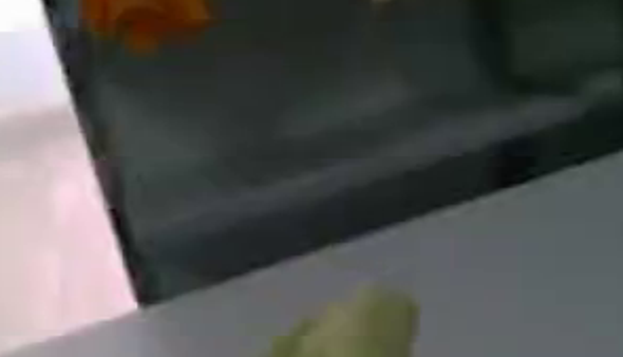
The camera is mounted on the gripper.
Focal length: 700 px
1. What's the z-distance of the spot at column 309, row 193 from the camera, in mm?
1199 millimetres.
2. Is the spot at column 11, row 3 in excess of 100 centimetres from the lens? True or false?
True.
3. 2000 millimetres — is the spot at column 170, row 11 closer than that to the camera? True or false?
True.
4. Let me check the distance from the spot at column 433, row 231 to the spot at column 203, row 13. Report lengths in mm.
621 millimetres.
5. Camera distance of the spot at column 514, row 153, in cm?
170.4 centimetres.
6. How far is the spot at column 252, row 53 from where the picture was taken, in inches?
59.7 inches.
